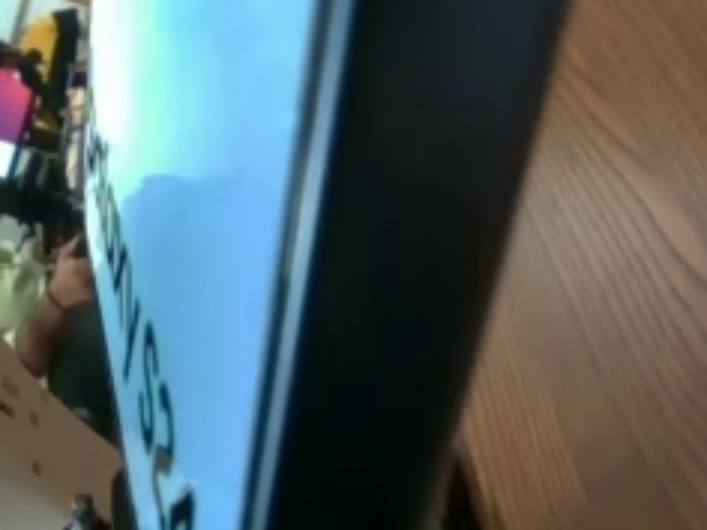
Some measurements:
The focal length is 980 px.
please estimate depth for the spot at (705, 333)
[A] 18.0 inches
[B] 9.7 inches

[A] 18.0 inches

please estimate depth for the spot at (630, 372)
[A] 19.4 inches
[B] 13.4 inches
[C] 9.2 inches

[A] 19.4 inches

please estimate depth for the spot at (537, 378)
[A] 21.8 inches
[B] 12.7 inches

[A] 21.8 inches

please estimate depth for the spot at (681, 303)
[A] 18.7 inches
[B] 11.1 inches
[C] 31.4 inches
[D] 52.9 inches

[A] 18.7 inches

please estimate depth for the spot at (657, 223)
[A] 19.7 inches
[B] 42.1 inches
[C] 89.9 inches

[A] 19.7 inches

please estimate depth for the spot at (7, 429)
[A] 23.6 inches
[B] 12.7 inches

[B] 12.7 inches

